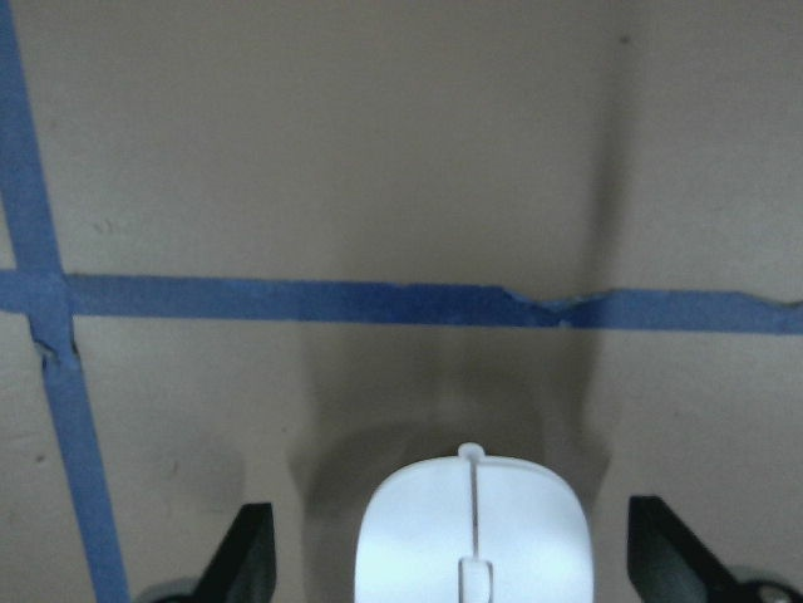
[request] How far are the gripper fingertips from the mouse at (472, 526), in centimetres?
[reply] 2.9
